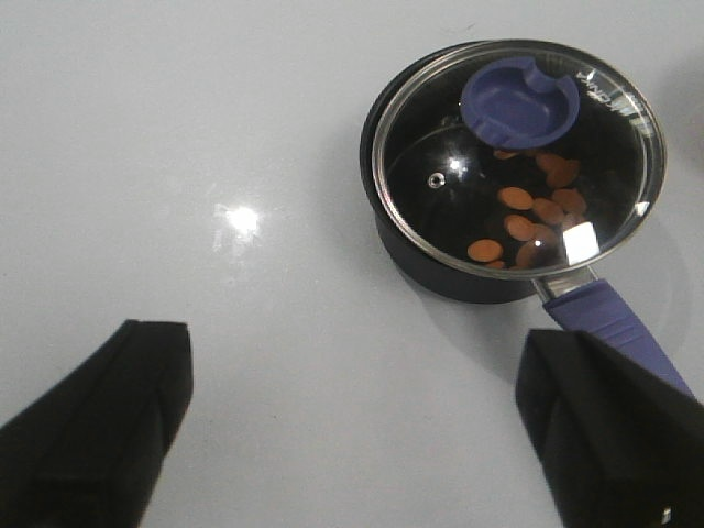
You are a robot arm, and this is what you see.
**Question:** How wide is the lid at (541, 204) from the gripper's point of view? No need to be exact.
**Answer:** About 17 centimetres.

